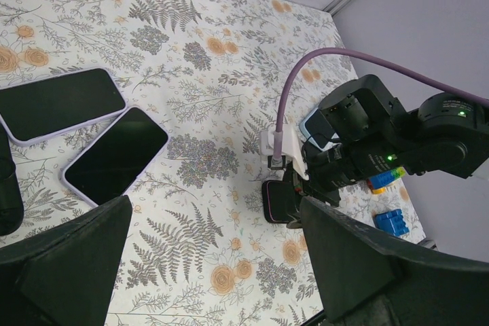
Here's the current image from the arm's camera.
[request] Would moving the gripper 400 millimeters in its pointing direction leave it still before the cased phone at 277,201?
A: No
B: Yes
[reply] A
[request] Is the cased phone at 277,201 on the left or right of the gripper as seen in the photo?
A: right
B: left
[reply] A
